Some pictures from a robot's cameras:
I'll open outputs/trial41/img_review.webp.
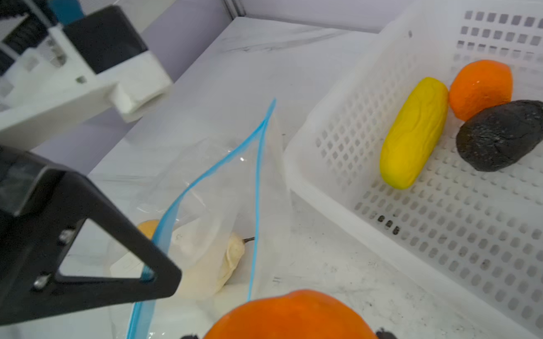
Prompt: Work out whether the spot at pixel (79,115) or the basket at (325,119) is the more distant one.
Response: basket at (325,119)

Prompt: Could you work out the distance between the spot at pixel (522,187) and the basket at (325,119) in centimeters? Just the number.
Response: 20.0

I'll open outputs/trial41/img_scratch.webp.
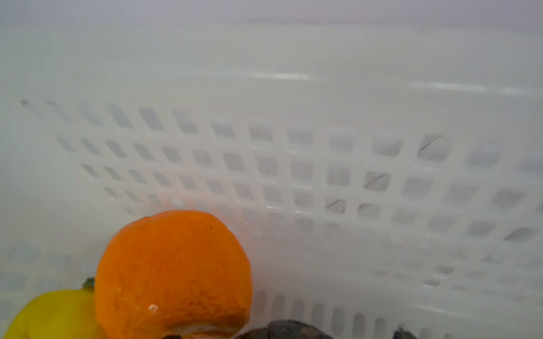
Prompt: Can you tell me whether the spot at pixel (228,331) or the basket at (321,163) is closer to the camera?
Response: basket at (321,163)

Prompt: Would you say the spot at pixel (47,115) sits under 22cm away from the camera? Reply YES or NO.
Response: YES

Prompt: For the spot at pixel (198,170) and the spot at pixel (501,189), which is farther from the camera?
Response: spot at pixel (198,170)

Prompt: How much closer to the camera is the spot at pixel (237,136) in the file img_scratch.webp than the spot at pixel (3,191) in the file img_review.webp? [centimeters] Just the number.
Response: 3.0

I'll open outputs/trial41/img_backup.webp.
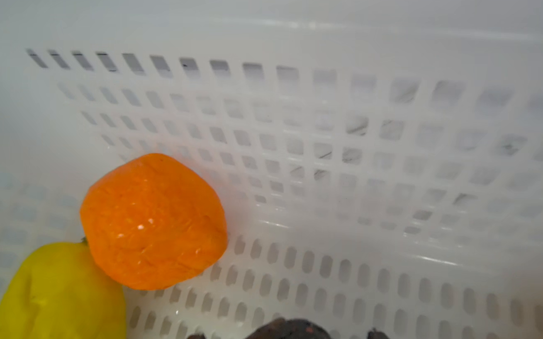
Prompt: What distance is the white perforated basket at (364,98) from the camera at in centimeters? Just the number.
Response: 7.7

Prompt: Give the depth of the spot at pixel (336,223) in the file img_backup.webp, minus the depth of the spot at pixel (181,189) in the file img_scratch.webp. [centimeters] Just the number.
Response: 3.3

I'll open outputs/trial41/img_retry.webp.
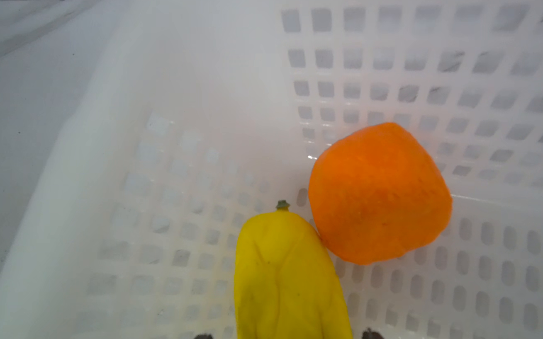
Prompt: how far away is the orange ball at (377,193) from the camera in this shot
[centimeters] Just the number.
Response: 10.1

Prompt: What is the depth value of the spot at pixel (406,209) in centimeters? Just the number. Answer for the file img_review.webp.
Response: 28.8

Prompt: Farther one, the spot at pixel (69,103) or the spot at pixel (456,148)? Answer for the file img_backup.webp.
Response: spot at pixel (69,103)

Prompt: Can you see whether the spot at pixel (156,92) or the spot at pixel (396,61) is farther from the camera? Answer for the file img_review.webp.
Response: spot at pixel (396,61)

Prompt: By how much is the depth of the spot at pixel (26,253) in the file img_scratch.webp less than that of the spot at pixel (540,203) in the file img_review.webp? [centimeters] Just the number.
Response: 12.7

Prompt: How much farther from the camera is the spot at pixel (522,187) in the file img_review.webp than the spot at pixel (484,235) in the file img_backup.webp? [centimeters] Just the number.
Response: 14.9

